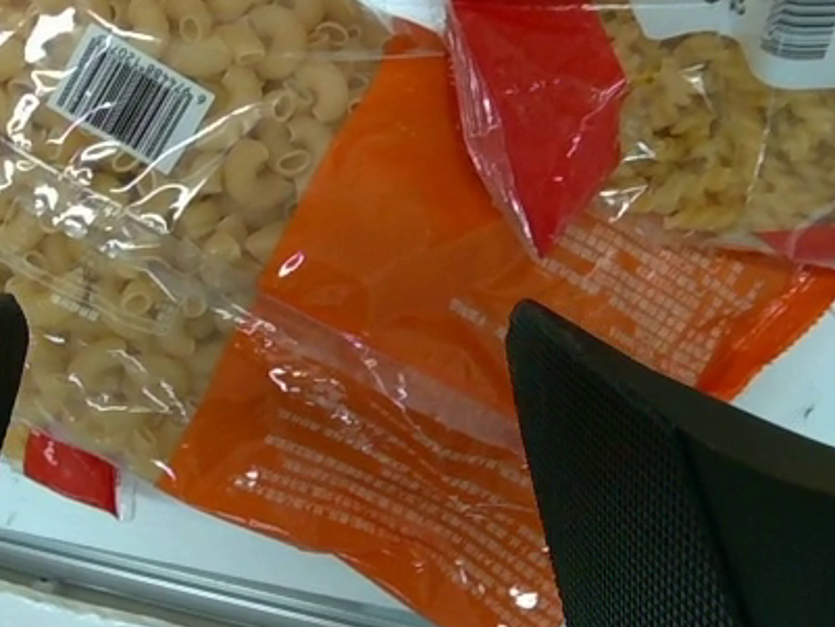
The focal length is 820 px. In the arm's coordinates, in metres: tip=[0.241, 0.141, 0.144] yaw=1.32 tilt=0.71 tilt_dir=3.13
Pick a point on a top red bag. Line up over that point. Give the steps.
Top red bag: at (706, 3)
Going straight down, the gripper lands at: (329, 233)
Offset right in the picture ≈ 0.087 m
Offset up in the picture ≈ 0.060 m
Picture right, in the arm's axes = (cos(yaw), sin(yaw)) = (cos(1.32), sin(1.32)) = (0.248, 0.969)
Picture up, in the arm's axes = (-sin(yaw), cos(yaw)) = (-0.969, 0.248)
Move = offset right · picture right + offset up · picture up = 0.087 · (0.248, 0.969) + 0.060 · (-0.969, 0.248) = (-0.037, 0.099) m
Goal = tip + move = (0.241, 0.141) + (-0.037, 0.099) = (0.204, 0.240) m
Length of the move = √((-0.037)² + 0.099²) = 0.106 m
Lined up before the move (within 0.02 m)? 0.106 ≥ 0.02, so no
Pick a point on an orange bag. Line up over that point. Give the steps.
Orange bag: at (350, 432)
Going straight down, the gripper lands at: (329, 233)
Offset right in the picture ≈ 0.005 m
Offset up in the picture ≈ -0.064 m
Picture right, in the arm's axes = (cos(yaw), sin(yaw)) = (cos(1.32), sin(1.32)) = (0.248, 0.969)
Picture up, in the arm's axes = (-sin(yaw), cos(yaw)) = (-0.969, 0.248)
Move = offset right · picture right + offset up · picture up = 0.005 · (0.248, 0.969) + (-0.064) · (-0.969, 0.248) = (0.063, -0.011) m
Goal = tip + move = (0.241, 0.141) + (0.063, -0.011) = (0.304, 0.130) m
Length of the move = √(0.063² + (-0.011)²) = 0.064 m
Lined up before the move (within 0.02 m)? 0.064 ≥ 0.02, so no
